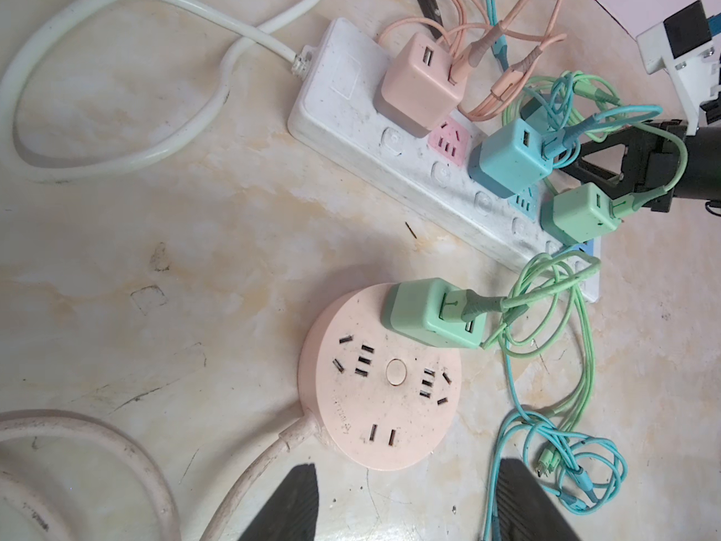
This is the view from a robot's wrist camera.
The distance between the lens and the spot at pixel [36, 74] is 7.6 inches.
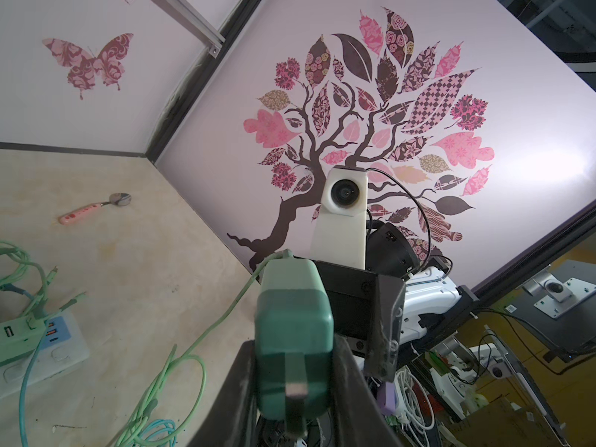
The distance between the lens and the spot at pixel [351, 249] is 8.5 inches.
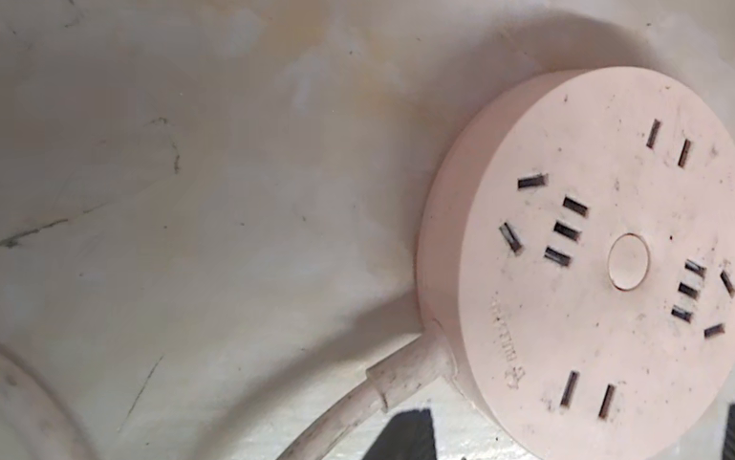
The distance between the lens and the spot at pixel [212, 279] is 6.7 inches.
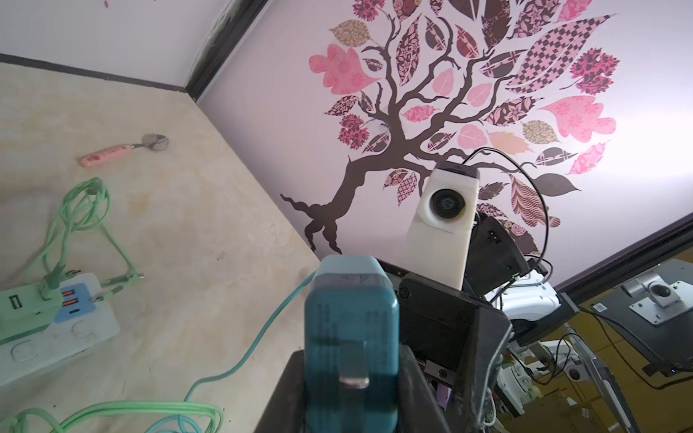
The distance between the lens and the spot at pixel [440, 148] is 28.6 inches.
